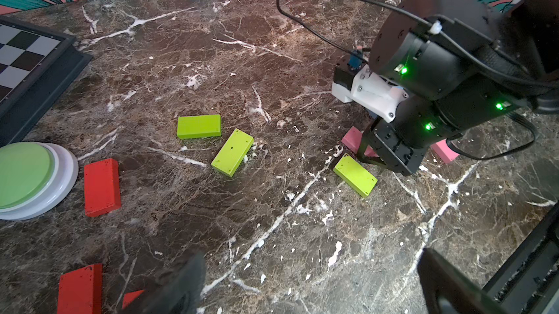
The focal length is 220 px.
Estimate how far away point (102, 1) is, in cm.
41.2
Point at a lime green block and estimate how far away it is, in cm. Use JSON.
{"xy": [233, 151], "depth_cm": 31.4}
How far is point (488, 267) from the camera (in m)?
0.313
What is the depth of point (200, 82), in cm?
36.9
